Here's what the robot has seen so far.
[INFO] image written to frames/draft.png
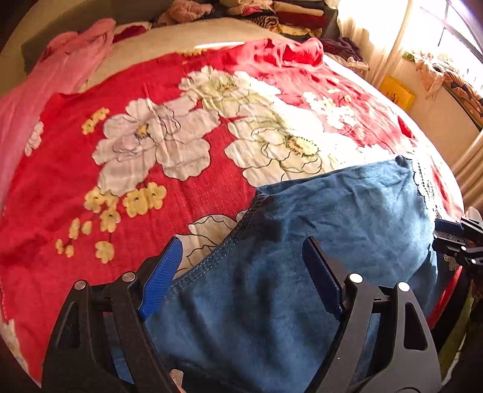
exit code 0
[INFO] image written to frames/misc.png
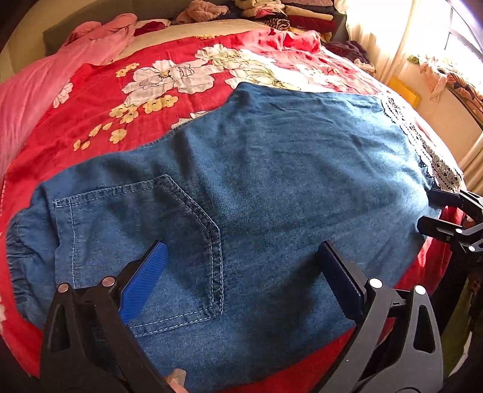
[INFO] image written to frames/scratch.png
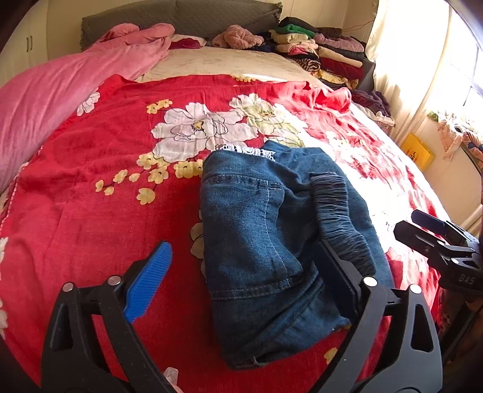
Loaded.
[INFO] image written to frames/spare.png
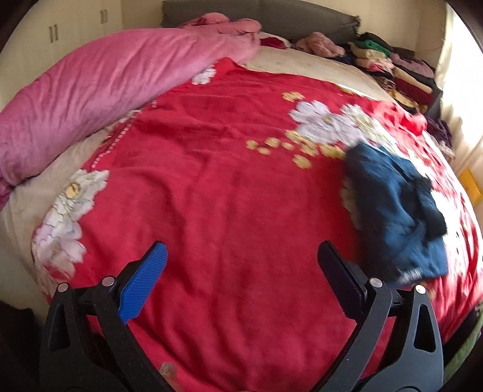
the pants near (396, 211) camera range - 5.8 inches
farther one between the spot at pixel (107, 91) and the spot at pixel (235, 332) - the spot at pixel (107, 91)
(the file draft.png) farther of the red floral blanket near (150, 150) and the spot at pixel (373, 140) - the spot at pixel (373, 140)
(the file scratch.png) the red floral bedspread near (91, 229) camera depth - 6.0 inches
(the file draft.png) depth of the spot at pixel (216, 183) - 6.5 inches
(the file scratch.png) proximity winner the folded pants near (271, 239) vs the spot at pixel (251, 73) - the folded pants near (271, 239)
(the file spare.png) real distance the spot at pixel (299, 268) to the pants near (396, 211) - 4.8 inches
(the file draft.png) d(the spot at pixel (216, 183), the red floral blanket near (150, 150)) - 3.4 inches
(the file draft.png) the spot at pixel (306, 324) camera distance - 4.1 inches
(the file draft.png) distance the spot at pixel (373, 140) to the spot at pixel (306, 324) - 10.3 inches
